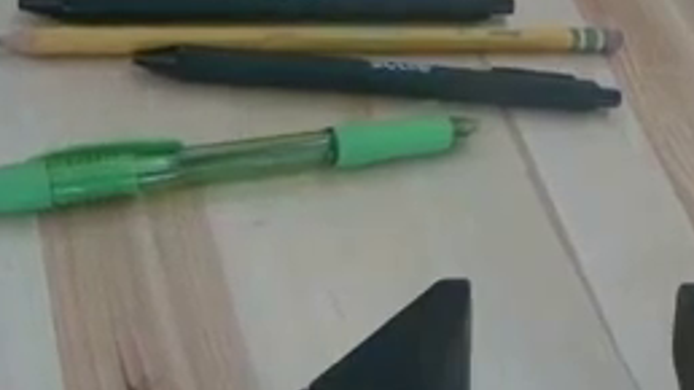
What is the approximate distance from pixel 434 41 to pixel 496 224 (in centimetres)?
6.4

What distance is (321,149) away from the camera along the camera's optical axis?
0.240 m

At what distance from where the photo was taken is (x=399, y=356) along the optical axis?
83 mm

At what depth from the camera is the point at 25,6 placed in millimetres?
249

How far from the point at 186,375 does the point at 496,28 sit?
150 mm

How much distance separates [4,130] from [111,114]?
25mm

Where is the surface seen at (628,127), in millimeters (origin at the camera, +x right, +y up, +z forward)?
(92, 22, 275)

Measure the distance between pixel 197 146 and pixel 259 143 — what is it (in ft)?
0.052

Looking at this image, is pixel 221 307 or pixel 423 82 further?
pixel 423 82

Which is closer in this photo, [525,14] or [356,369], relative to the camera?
[356,369]

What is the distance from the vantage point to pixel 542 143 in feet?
0.866

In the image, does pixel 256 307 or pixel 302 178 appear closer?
pixel 256 307

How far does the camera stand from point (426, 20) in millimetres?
277

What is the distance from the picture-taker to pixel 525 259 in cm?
24.1

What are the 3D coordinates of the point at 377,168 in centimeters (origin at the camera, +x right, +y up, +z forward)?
(1.0, 0.8, 24.7)

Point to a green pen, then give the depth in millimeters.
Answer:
[184,160], 229 millimeters

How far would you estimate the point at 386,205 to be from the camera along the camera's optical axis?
241 millimetres

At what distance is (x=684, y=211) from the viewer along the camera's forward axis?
26.1 cm
